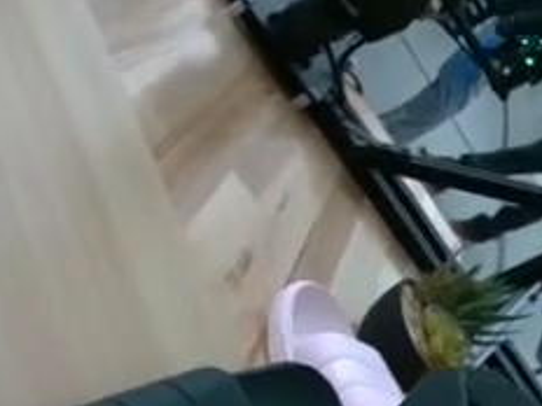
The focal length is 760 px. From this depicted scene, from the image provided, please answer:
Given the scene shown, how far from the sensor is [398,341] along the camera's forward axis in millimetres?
612

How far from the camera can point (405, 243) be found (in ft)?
2.804

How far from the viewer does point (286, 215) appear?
65.7 centimetres

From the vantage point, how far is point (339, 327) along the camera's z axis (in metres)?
0.574

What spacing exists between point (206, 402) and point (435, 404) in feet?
0.744

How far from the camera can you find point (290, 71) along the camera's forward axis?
2.593 feet

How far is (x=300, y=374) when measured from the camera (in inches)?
15.96

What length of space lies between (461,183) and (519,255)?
0.124 m

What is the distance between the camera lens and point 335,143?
0.820 m

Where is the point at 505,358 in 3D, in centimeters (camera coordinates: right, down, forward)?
(29.1, 19.2, 89.6)

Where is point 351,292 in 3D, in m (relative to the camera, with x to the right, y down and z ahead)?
(0.075, 0.082, 0.686)

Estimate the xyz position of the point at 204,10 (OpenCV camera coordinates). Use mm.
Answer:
(-55, -173, 727)

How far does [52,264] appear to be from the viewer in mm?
359

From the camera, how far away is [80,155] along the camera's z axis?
1.346 ft

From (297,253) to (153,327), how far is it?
272 mm

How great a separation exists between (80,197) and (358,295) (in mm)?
359

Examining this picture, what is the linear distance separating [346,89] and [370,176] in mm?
96

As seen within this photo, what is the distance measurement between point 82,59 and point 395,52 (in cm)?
43.1
